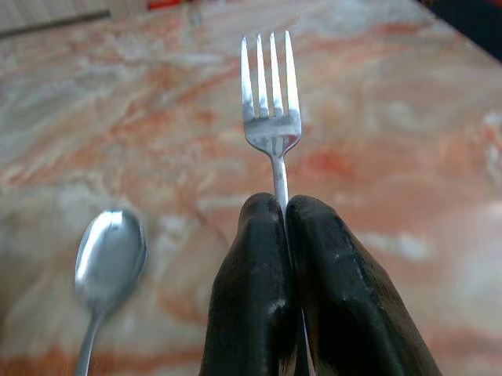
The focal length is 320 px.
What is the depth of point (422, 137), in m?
0.214
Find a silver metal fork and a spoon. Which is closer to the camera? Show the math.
Silver metal fork: at (274, 133), depth: about 12.4 cm
Spoon: at (112, 250), depth: about 16.6 cm
Comparison: 12.4 < 16.6
Answer: silver metal fork
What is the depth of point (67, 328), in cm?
15.2
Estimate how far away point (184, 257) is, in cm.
17.3
